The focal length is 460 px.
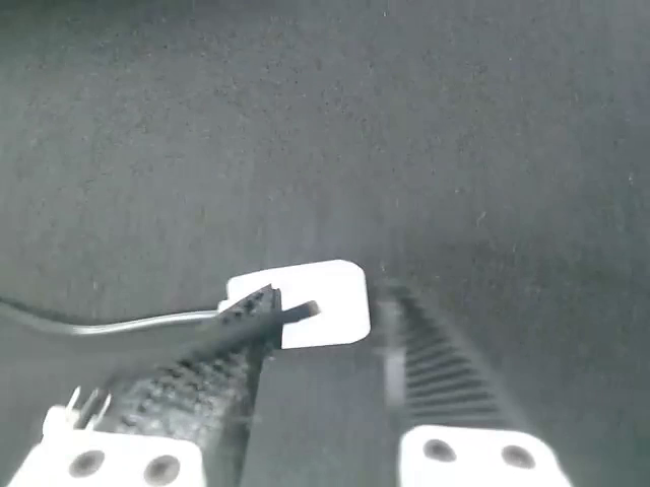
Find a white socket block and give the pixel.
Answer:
(305, 289)

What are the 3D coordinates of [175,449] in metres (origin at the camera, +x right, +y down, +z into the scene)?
(-0.023, 0.034, 0.074)

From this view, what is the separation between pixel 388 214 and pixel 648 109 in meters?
0.12

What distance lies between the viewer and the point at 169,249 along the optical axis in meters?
0.21

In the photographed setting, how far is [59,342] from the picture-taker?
0.682ft

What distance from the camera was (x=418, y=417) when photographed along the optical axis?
8.3cm

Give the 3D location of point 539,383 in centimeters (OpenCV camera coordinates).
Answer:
(8.8, 5.8, 18.4)

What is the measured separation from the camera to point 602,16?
21.5 centimetres

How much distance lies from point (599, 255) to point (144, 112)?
0.22 metres

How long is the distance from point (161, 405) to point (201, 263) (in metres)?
0.13

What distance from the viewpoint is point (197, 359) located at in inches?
3.73

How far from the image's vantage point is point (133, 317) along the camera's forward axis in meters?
0.21

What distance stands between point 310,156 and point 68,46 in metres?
0.15

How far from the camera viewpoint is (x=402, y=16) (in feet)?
0.74

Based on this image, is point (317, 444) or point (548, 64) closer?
point (317, 444)

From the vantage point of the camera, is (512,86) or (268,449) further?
(512,86)

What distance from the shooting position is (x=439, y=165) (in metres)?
0.21
